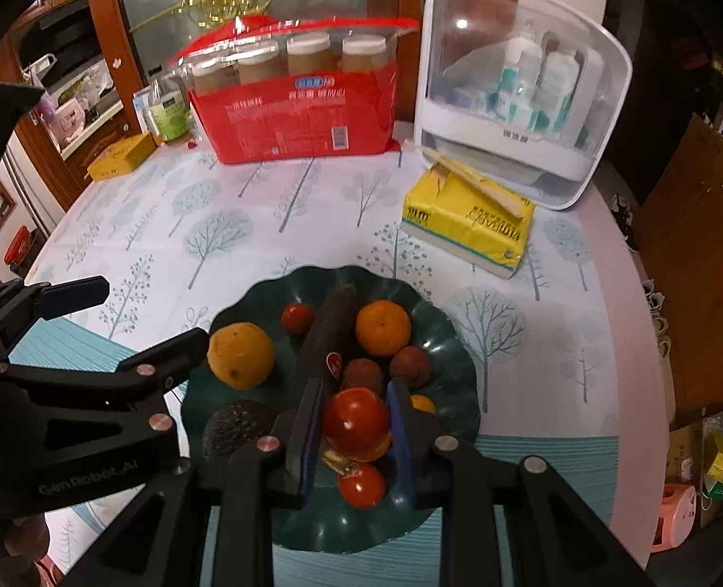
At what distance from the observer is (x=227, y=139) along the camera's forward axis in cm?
36.7

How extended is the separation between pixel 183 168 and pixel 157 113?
0.545ft

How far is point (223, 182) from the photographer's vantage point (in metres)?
0.397

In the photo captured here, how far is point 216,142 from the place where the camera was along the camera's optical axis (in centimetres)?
37.2

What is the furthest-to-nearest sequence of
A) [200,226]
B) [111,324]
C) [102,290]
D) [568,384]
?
[200,226], [111,324], [568,384], [102,290]

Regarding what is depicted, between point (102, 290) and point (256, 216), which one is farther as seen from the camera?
point (256, 216)

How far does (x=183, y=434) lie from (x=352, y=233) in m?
0.272

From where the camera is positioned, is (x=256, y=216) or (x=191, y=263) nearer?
(x=191, y=263)

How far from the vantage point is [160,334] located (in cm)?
26.4

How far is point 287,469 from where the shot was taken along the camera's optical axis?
0.069m

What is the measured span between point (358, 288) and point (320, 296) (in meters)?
0.035

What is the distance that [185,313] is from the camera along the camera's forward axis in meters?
0.277

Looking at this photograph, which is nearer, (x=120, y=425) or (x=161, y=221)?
(x=120, y=425)

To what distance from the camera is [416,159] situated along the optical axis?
41.2 cm

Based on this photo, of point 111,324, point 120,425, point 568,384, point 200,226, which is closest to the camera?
point 120,425

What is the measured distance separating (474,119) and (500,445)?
336 millimetres

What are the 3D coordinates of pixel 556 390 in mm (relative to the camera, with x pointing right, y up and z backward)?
(187, -89, -227)

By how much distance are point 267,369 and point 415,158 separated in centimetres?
36.4

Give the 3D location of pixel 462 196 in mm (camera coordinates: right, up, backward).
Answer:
(101, 97, -273)

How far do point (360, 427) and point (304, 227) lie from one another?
0.897 ft

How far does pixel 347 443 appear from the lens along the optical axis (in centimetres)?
10.1

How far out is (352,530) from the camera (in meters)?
0.160

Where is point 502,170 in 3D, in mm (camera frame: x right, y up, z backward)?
(190, 167, -345)
